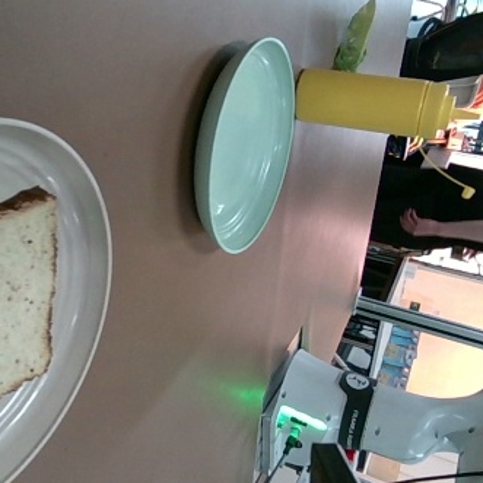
(1) left/right distance from the fingertips to the mint-green plate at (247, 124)
(A) right 7.3 centimetres
(B) left 7.3 centimetres
Solution: (A)
(2) What is the projected distance from the fingertips to the mint-green plate along the approach direction?
(A) 134.6 centimetres
(B) 40.3 centimetres
(C) 246.0 centimetres
(D) 73.7 centimetres
Solution: (B)
